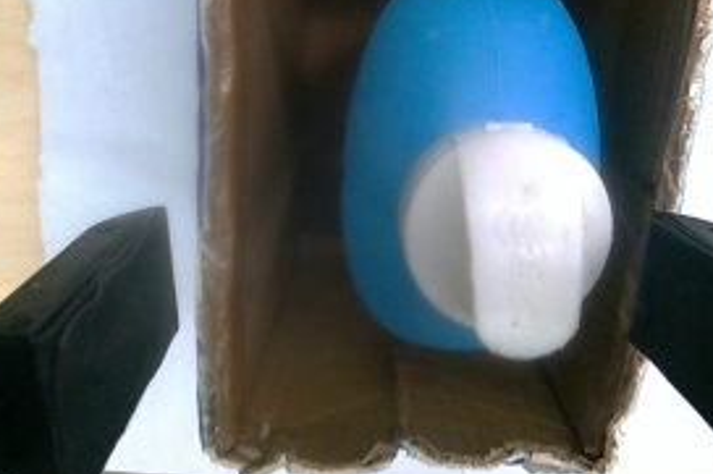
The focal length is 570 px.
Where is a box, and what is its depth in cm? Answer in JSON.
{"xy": [323, 396], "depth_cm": 16.0}
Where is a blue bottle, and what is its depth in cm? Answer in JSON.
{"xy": [478, 213], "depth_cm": 8.3}
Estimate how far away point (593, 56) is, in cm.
14.6
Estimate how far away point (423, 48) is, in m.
0.113
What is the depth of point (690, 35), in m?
0.109
